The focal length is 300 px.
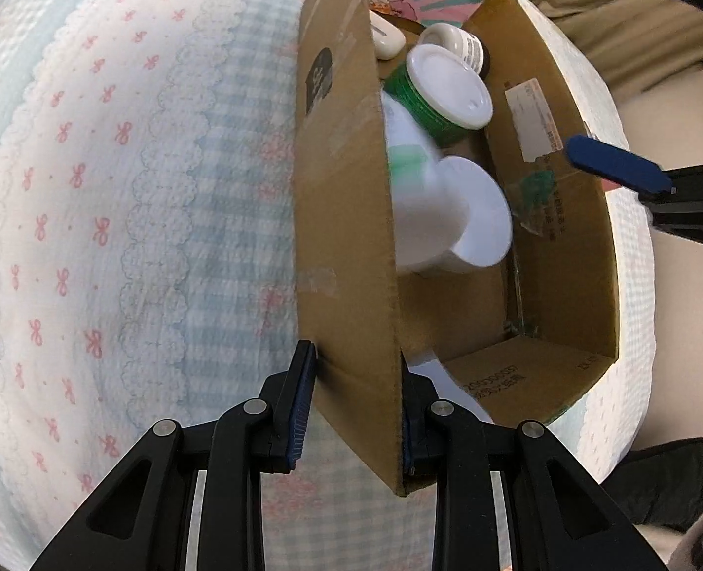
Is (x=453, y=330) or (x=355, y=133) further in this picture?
(x=453, y=330)

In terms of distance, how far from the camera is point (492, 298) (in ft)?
0.649

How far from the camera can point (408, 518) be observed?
0.540 ft

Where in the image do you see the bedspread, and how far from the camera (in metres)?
(127, 218), 0.124 metres

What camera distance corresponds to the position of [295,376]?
9.3 cm

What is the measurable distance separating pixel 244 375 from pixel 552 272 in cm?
20.1

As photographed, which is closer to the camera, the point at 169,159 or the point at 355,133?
the point at 355,133

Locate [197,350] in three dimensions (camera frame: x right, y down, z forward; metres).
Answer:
(-0.076, 0.032, 0.133)

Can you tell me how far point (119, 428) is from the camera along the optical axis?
0.360 feet

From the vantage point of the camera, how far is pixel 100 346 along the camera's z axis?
11.3cm

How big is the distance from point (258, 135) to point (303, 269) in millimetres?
90

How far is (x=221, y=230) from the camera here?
144 mm

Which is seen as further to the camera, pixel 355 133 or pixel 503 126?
pixel 503 126

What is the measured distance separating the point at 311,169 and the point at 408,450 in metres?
0.113

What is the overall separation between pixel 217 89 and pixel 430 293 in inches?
7.39

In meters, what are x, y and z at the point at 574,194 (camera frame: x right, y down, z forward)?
(0.147, -0.060, 0.153)

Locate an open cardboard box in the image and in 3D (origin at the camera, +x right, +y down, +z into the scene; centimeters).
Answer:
[345,218], at (-0.2, -2.1, 9.5)

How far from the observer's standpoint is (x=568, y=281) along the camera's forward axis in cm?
16.3

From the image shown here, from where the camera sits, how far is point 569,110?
5.66 inches
